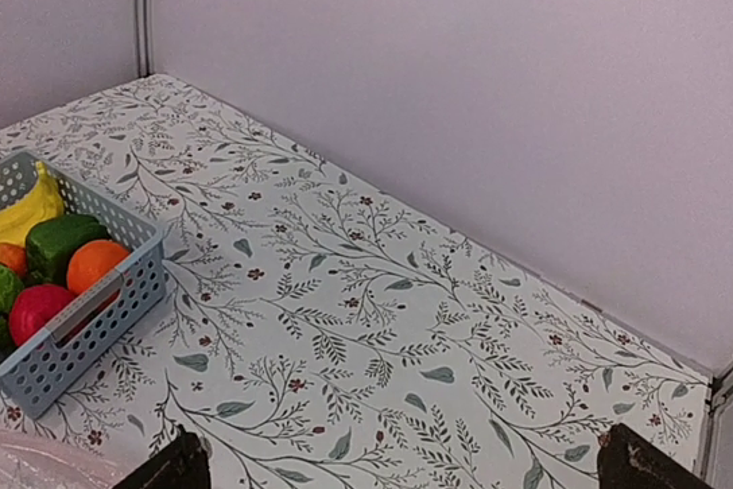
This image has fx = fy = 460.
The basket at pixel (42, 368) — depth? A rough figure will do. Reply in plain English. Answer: 0.27 metres.
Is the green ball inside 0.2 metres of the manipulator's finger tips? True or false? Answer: false
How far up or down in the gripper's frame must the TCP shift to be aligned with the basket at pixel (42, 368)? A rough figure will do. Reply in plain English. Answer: The gripper should go 0.13 metres down.
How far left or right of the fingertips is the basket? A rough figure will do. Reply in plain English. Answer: Probably 0.28 metres left.
